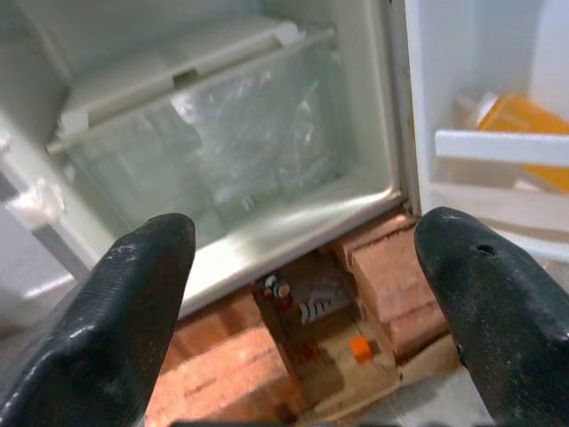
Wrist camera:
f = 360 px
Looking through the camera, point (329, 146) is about 58 centimeters away.
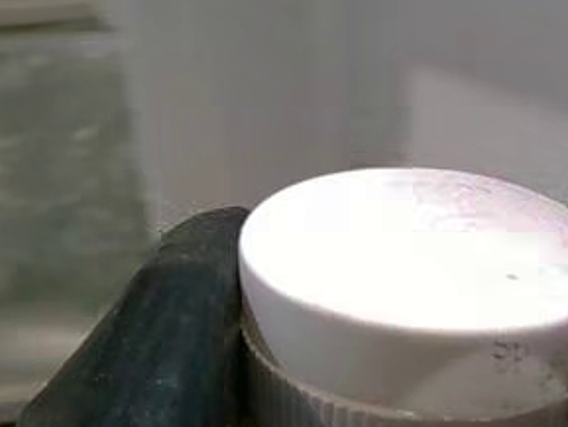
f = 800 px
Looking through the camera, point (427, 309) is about 6 centimeters away.
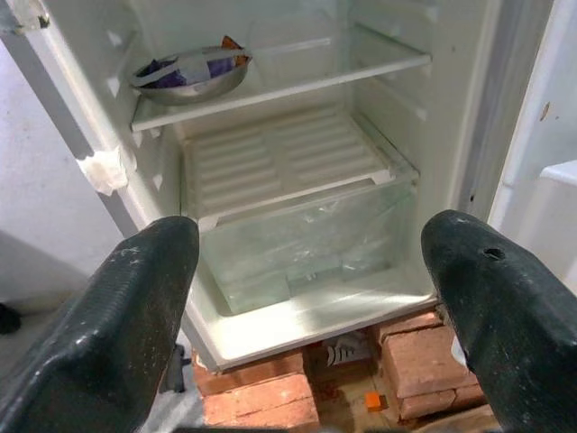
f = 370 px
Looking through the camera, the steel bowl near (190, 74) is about 47 centimeters away.
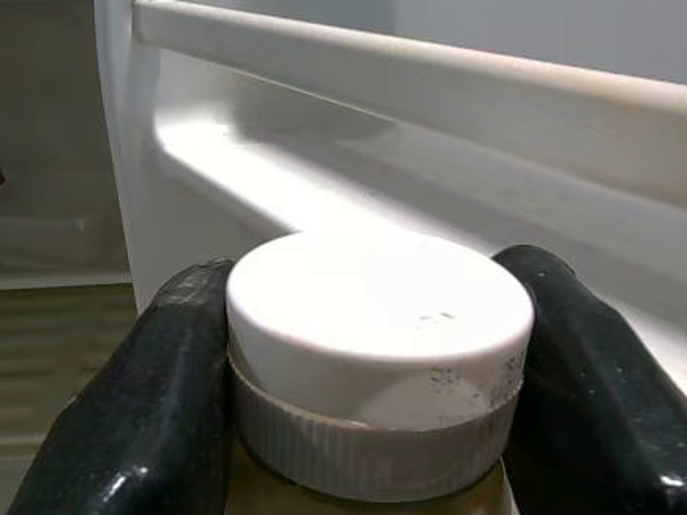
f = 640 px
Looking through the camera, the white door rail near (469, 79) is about 11 centimeters away.
